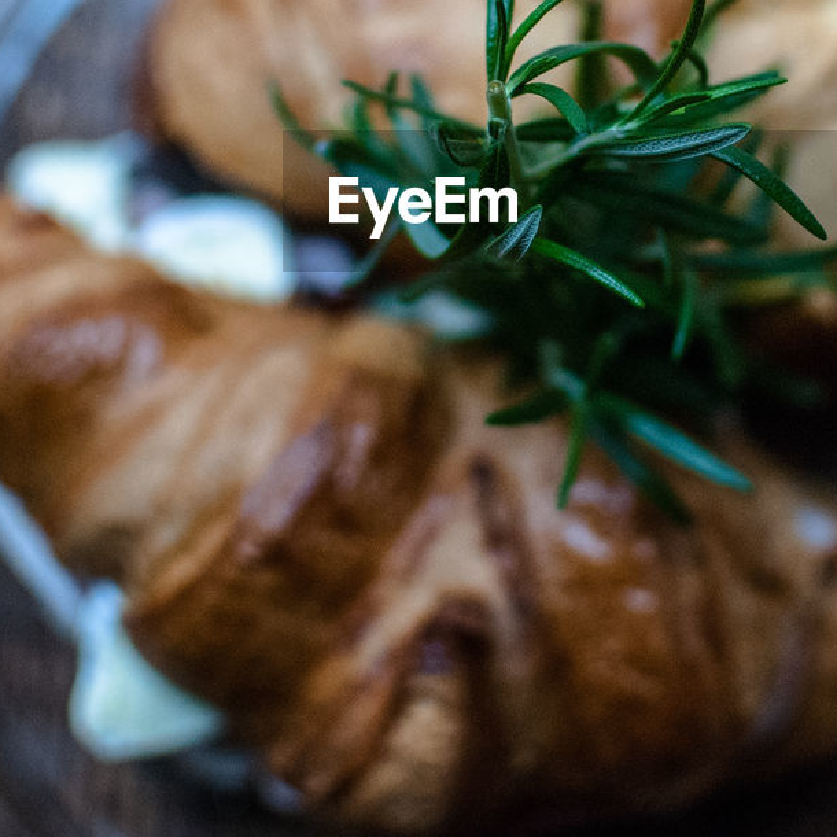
Q: What's the real length of the green rosemary leaf at (663, 207), longest dimension? Round it. Tell me briefly.
A: I make the green rosemary leaf at (663, 207) about 2 cm.
Q: Give the depth of the rosemary sprig at (600, 224) relative to the camera. Round it. Tell me briefly.
A: Somewhere near 26 cm.
